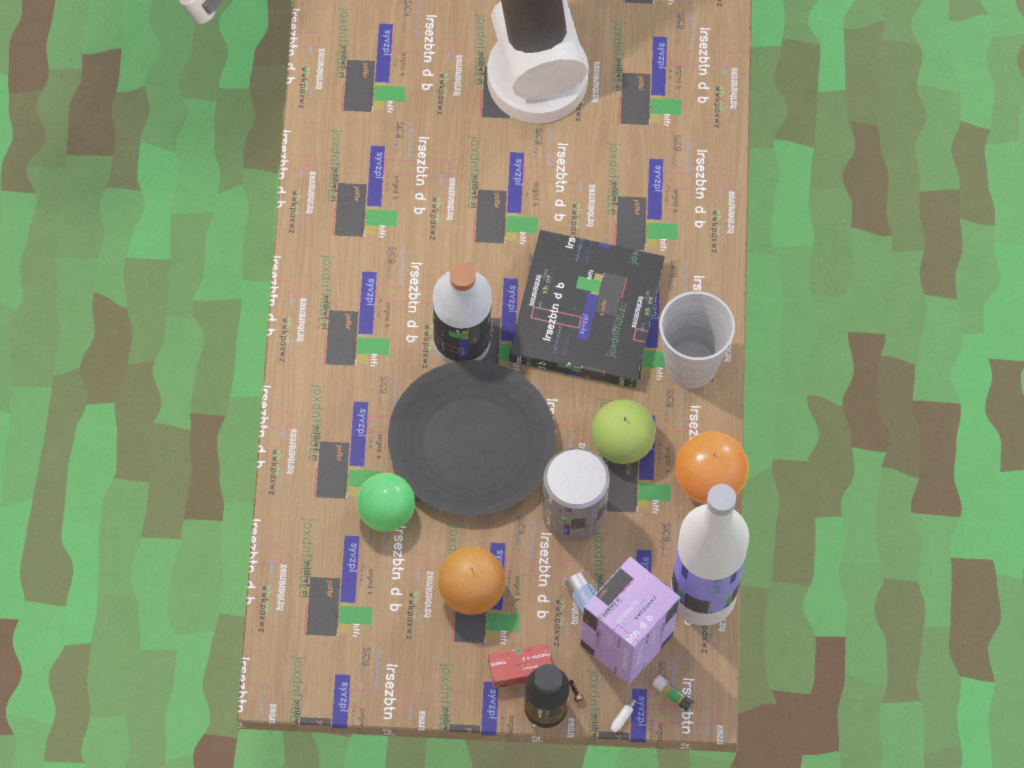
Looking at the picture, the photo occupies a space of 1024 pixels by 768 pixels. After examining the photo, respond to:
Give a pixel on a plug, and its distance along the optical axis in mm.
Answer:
(623, 716), 3991 mm

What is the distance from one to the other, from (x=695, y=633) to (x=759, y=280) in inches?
43.25

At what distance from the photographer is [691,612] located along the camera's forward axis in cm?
401.7

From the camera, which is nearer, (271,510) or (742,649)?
(271,510)

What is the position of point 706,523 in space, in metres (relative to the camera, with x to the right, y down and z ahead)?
(0.209, 0.150, 3.833)

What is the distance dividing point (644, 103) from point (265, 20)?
3.426 feet

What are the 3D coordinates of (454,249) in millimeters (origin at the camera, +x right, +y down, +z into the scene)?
(-68, -160, 4229)

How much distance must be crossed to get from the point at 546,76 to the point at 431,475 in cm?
49.8

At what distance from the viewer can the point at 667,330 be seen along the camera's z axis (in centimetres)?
412.2

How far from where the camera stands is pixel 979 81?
5.177 metres

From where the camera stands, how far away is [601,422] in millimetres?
4080

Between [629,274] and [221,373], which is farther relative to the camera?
[221,373]

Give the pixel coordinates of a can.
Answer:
(575, 494)

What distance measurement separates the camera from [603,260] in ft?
13.774

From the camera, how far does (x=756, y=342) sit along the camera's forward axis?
5005 millimetres

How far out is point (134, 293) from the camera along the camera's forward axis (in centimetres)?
501.9

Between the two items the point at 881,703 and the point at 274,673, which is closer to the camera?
the point at 274,673

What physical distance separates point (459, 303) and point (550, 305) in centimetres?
17.3

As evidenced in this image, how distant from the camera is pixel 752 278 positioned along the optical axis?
16.551ft
